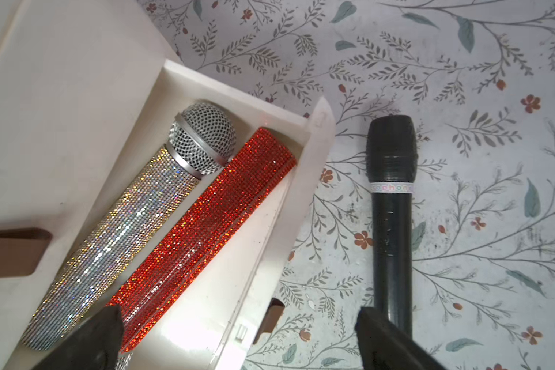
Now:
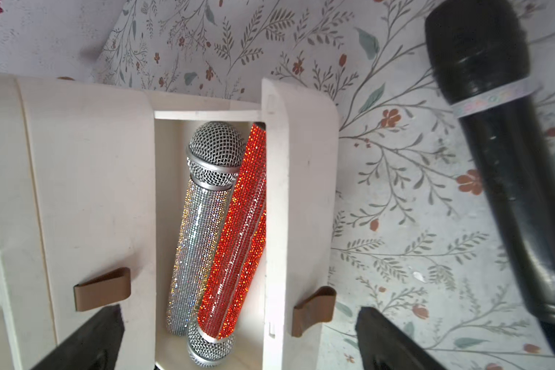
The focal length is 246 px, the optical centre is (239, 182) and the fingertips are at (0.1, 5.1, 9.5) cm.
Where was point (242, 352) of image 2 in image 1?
out of view
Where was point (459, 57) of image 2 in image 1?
[386, 154]
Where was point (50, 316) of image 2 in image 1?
out of view
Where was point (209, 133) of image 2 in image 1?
[207, 113]
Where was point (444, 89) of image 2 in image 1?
[369, 170]
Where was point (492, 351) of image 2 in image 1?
[344, 367]
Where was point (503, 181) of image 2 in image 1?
[390, 243]
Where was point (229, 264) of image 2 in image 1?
[184, 258]
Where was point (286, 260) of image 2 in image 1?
[278, 263]
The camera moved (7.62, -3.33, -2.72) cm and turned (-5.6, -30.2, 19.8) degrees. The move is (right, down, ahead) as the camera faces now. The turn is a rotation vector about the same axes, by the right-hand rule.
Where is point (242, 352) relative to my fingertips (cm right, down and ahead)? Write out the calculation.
Same point in image 1: out of view, so can't triangulate
Depth by eye ≈ 25.7 cm
Right of the camera ≈ 0.3 cm
Down from the camera ≈ 16.6 cm
From the fingertips = (right, down, depth) − fingertips = (0.3, 16.6, 25.7) − (0.1, 5.1, 9.5) = (0.2, 11.5, 16.2) cm
Between the fingers? no
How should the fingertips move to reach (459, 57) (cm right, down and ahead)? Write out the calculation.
Same point in image 1: (386, 154)
Lens distortion: small
Corrected for the turn = (386, 154) rotated by (5.6, 30.2, -19.8) degrees = (645, -23)
Parallax in x = 645 − 459 = 186 px
Pixels from centre = 645 − 239 = 406 px
Depth = (focal length × move right − pixels from centre × move ahead) ÷ parallax = (246 × 7.62 − 406 × (-2.72)) ÷ 186 = (1874.52 − (-1104.32)) ÷ 186 = 2978.84 ÷ 186 = 16.0 cm
Right of the camera ≈ 14.4 cm
Down from the camera ≈ -7.6 cm
From the fingertips = (right, down, depth) − fingertips = (14.4, -7.6, 16.0) − (0.1, 5.1, 9.5) = (14.3, -12.7, 6.5) cm
Between the fingers? no
